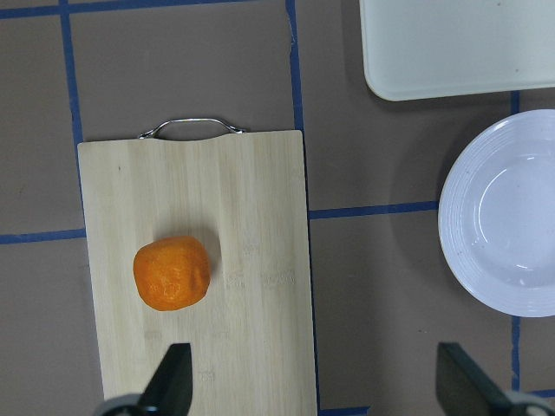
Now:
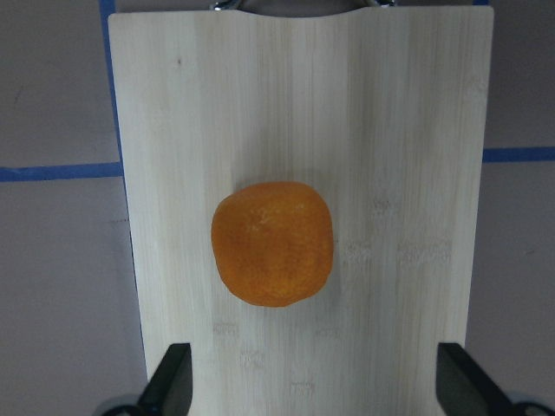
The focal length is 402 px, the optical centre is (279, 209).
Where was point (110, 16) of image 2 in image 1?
[79, 144]
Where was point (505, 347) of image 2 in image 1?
[343, 342]
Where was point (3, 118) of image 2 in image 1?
[12, 204]
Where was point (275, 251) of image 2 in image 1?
[165, 275]
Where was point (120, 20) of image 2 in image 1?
[84, 146]
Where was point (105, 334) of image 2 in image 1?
[73, 344]
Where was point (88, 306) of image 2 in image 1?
[63, 324]
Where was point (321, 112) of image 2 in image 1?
[205, 193]
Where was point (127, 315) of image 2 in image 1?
[89, 330]
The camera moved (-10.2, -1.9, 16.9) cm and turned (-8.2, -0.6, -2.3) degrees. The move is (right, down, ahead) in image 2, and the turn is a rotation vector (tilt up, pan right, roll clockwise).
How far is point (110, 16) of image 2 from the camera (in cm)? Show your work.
Match in image 1: (79, 144)
Lens distortion: small
With the camera's turn undone = (79, 144) rotated by (8.2, 0.6, 2.3) degrees = (81, 75)
Shift in y = 75 - 16 = 59 px
Pixels from centre = 75 - 209 = -134 px
Depth = (focal length * move down - pixels from centre * move ahead) / shift = (402 * (-1.9) - (-134) * 16.9) / 59 = (-763.8 - (-2264.6)) / 59 = 1500.8 / 59 = 25.4 cm
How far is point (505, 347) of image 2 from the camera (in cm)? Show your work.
Match in image 1: (343, 342)
Lens distortion: small
With the camera's turn undone = (343, 342) rotated by (8.2, 0.6, 2.3) degrees = (341, 283)
Shift in x = 341 - 505 = -164 px
Pixels from centre = 341 - 279 = 62 px
Depth = (focal length * move right - pixels from centre * move ahead) / shift = (402 * (-10.2) - 62 * 16.9) / (-164) = (-4100.4 - 1047.8) / (-164) = -5148.2 / (-164) = 31.4 cm
